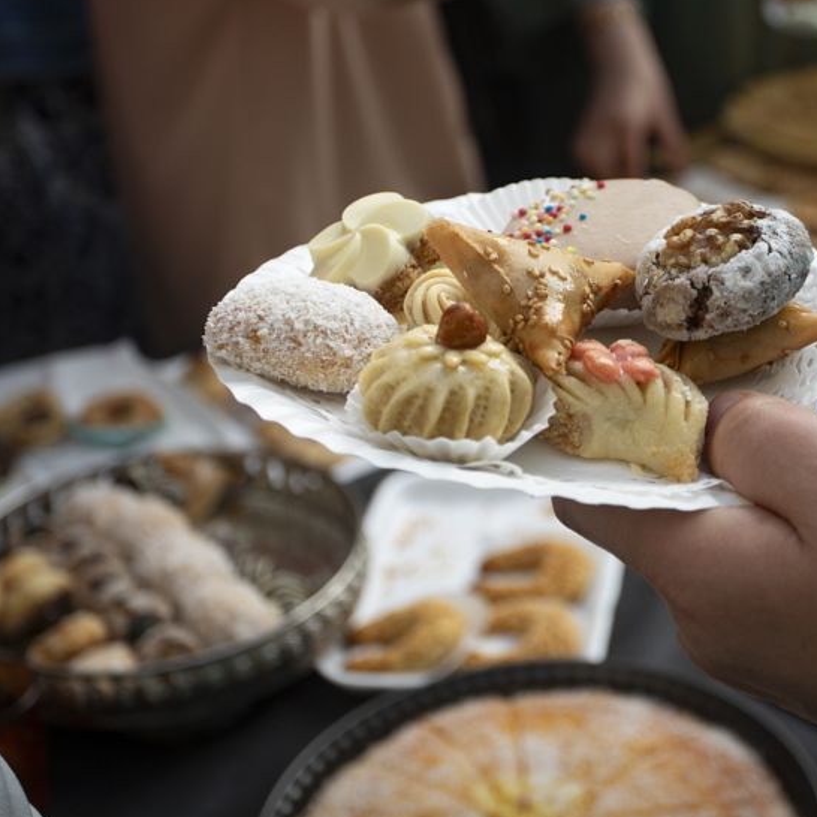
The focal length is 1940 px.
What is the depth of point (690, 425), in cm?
60.0
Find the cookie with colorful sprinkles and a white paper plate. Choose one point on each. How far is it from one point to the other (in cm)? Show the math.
Cookie with colorful sprinkles: pixel (603, 219), depth ≈ 66.5 cm
White paper plate: pixel (539, 454), depth ≈ 62.0 cm
Gap across the image ≈ 8.0 cm
Depth gap = 66.5 - 62.0 = 4.5 cm
Straight-line distance = √(gap across the image² + depth gap²) = √(8.0² + 4.5²) = 9.2 cm
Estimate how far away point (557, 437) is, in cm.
61.5
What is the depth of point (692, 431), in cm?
60.0
